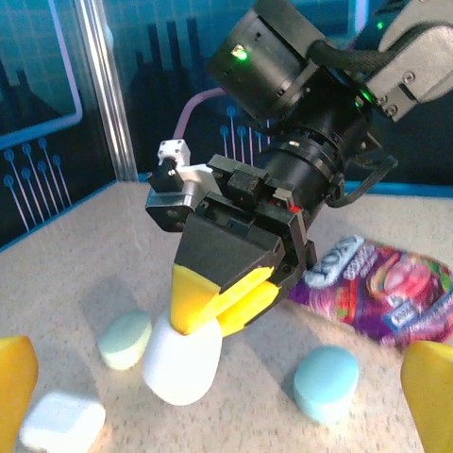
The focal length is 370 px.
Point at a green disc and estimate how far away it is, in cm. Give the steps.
Pixel: (124, 340)
Endpoints: (107, 365), (146, 312)
Apparent size = sqrt((146 - 107)**2 + (365 - 312)**2) = 66 px
Physical size ~ 6.0 cm
Distance from the camera = focal length * physical size / apparent size = 370 * 6.0 / 66 = 33.6 cm
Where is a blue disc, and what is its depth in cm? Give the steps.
Pixel: (326, 382)
Endpoints: (311, 419), (337, 346)
Apparent size = sqrt((337 - 311)**2 + (419 - 346)**2) = 77 px
Physical size ~ 5.8 cm
Distance from the camera = focal length * physical size / apparent size = 370 * 5.8 / 77 = 27.9 cm
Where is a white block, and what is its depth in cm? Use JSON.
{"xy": [61, 422], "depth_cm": 26.5}
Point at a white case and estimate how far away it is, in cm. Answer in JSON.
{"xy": [182, 363], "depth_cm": 20.0}
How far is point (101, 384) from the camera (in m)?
0.320
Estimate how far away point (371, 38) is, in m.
0.240
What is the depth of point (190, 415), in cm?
28.3
